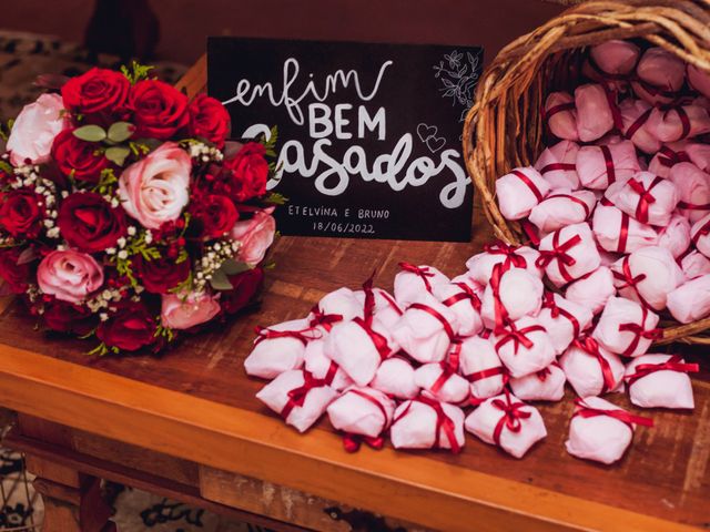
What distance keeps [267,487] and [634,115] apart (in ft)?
2.41

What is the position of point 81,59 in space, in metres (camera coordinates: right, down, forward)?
(-0.95, -0.72, 3.16)

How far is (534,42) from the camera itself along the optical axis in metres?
1.13

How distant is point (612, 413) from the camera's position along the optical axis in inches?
44.5

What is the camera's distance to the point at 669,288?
1.19 metres

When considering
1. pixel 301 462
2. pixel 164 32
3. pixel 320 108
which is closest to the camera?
pixel 301 462

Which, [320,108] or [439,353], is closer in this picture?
[439,353]

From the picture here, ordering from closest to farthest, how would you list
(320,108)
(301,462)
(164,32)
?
(301,462) < (320,108) < (164,32)

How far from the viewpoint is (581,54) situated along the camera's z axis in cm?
137

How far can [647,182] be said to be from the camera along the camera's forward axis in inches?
48.6

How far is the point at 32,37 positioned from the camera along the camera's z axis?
3.29 meters

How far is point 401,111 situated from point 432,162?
0.09 metres

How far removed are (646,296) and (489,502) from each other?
37cm

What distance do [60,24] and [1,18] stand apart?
24cm

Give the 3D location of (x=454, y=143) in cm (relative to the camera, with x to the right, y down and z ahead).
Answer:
(15, -19, 139)

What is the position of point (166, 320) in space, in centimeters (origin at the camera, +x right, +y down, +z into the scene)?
(-25, 7, 121)

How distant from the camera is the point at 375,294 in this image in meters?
1.27

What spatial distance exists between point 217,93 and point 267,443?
56cm

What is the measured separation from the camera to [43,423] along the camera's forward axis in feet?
4.28

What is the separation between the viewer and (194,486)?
4.18 ft

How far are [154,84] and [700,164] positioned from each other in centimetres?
75

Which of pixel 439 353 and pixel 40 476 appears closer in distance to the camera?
pixel 439 353

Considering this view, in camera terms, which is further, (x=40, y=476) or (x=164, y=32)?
(x=164, y=32)
